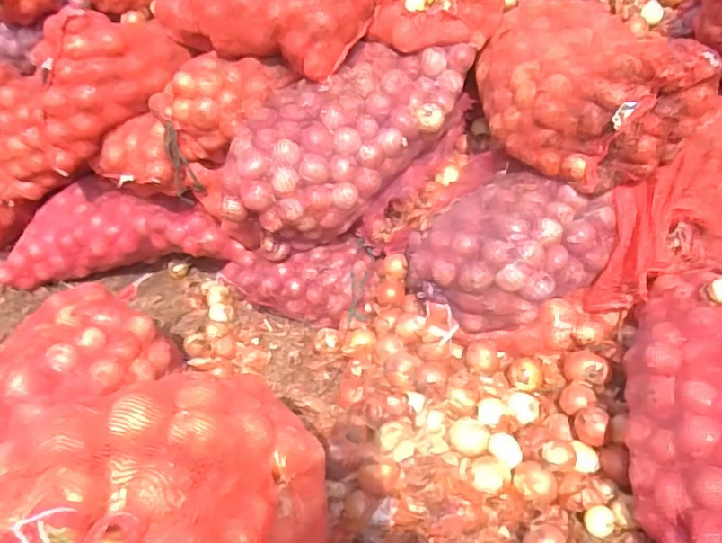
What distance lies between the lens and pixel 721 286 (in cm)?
107.2

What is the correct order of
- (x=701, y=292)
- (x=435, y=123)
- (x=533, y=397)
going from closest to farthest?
(x=701, y=292), (x=533, y=397), (x=435, y=123)

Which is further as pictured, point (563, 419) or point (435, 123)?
point (435, 123)

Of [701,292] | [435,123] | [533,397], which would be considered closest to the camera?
[701,292]

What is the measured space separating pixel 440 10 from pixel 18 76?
45.74 inches

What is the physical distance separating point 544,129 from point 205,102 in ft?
2.57

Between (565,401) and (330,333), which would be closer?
(565,401)

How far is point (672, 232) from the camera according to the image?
1208 millimetres

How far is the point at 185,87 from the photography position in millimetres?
1395

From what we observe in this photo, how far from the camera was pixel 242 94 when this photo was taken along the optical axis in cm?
140.5

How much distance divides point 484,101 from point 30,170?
129.9 centimetres

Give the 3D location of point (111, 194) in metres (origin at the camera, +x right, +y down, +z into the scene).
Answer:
(-0.740, -0.228, 1.729)

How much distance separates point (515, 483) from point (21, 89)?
1592 millimetres

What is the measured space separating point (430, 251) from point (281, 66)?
0.61m

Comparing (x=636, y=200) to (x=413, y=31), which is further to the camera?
(x=413, y=31)

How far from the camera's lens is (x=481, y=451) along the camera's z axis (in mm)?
1150

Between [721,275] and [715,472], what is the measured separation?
38.3 centimetres

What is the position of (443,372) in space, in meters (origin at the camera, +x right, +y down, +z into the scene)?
(0.183, 0.225, 1.298)

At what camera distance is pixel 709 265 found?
1.19 meters

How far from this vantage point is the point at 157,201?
1658 mm

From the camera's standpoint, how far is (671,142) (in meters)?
1.17

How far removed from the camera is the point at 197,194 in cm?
156.6

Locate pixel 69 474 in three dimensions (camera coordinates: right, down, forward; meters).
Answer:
(-0.265, 0.184, 0.530)
